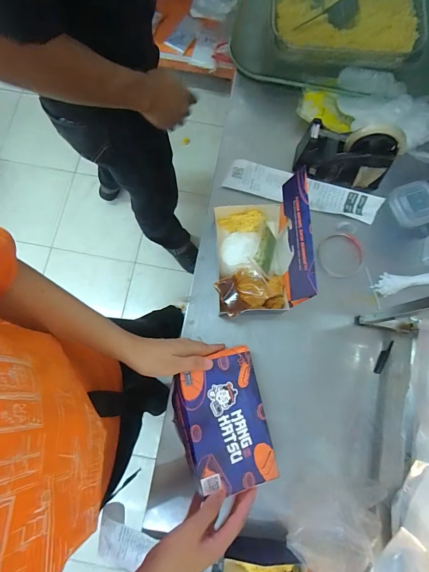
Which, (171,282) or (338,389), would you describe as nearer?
(338,389)

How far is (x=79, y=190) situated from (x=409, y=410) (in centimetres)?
152.2

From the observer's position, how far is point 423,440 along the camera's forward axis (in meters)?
0.404

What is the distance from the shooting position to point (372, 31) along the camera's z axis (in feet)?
1.950

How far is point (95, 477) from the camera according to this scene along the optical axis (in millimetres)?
279

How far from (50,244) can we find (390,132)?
4.665 ft

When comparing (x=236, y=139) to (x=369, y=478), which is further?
(x=236, y=139)

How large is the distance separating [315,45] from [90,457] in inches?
29.32

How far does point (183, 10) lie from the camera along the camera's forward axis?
4.658ft

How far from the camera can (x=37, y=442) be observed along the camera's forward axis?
0.222 metres

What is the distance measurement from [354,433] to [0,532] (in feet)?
1.594

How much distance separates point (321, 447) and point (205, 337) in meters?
0.257

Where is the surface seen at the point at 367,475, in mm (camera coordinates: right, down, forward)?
(243, 299, 475)

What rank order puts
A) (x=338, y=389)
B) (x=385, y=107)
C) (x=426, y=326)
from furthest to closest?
(x=385, y=107) → (x=338, y=389) → (x=426, y=326)

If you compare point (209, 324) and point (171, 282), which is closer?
point (209, 324)

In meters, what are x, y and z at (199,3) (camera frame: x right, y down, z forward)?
(-0.065, -1.270, 1.386)

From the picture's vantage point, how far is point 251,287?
47.1cm

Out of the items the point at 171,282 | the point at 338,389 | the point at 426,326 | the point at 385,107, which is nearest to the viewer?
the point at 426,326

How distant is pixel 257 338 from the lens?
1.681 ft

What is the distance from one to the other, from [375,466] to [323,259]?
347mm

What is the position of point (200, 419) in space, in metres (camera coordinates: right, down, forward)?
(-0.018, 0.180, 0.407)

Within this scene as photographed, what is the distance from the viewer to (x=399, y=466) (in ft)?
1.543

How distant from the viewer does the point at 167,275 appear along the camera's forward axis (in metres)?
1.364
